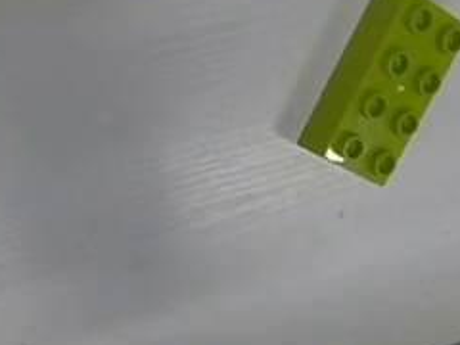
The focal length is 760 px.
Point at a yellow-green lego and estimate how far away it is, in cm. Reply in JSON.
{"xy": [403, 45], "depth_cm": 25.9}
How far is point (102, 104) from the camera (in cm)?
25.1
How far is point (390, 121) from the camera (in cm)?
27.0
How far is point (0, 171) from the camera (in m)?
0.249
